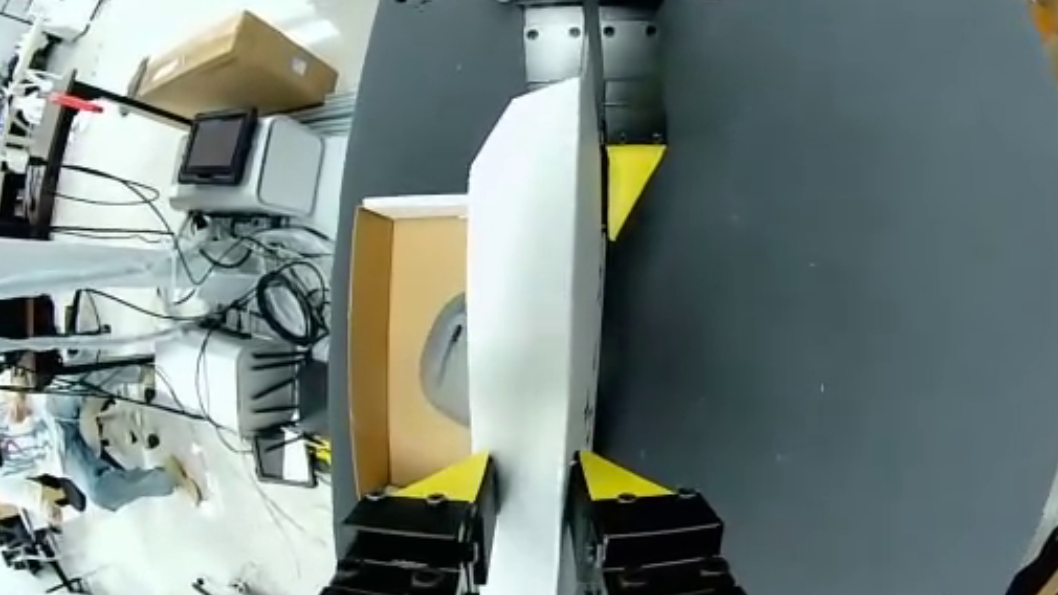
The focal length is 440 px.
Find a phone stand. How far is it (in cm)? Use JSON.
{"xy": [443, 346], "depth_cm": 27.0}
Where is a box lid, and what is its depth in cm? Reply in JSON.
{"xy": [533, 405], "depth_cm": 12.6}
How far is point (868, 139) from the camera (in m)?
0.222
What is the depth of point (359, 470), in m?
0.253
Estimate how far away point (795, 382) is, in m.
0.235
